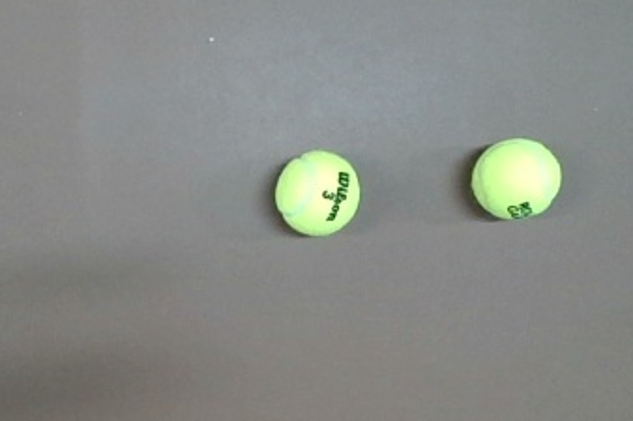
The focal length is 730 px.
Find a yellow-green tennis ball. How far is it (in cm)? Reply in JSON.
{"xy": [317, 193], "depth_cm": 57.4}
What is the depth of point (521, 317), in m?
0.645
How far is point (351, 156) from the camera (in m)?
0.623
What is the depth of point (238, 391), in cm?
64.4
